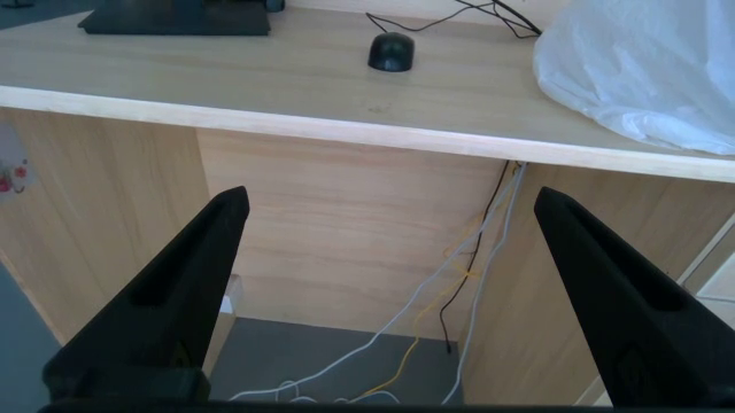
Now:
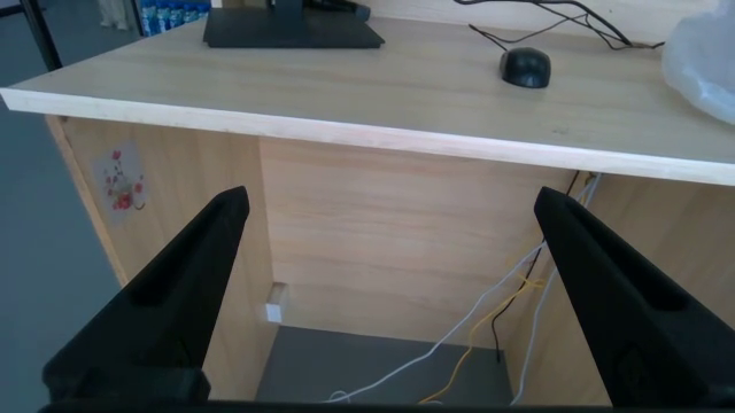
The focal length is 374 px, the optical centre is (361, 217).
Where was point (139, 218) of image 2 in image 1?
[27, 203]
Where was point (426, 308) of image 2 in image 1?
[375, 299]
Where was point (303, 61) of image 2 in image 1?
[173, 48]
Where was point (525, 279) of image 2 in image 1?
[466, 270]
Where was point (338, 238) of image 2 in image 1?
[281, 228]
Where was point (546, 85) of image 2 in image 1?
[408, 69]
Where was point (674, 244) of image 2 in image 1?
hidden
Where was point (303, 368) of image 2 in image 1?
[254, 358]
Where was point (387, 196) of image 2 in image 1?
[324, 187]
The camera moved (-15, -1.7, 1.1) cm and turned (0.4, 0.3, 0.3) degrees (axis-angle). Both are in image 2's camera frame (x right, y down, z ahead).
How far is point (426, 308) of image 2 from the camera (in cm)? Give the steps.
In image 1: (375, 299)
Lens distortion: small
With the camera's turn undone = (375, 299) rotated by (-0.4, -0.3, -0.3) degrees = (373, 302)
Parallax in x = 373 - 426 = -53 px
Pixels from centre = 373 - 361 = 12 px
Depth = (focal length · move right - pixels from centre · move ahead) / parallax = (374 · (-15) - 12 · 1.1) / (-53) = (-5610 - 13.2) / (-53) = -5623.2 / (-53) = 106.1 cm
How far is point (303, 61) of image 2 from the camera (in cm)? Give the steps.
In image 1: (173, 48)
Lens distortion: small
With the camera's turn undone = (173, 48) rotated by (-0.4, -0.3, -0.3) degrees = (170, 52)
Parallax in x = 170 - 303 = -133 px
Pixels from centre = 170 - 361 = -191 px
Depth = (focal length · move right - pixels from centre · move ahead) / parallax = (374 · (-15) - (-191) · 1.1) / (-133) = (-5610 - (-210.1)) / (-133) = -5399.9 / (-133) = 40.6 cm
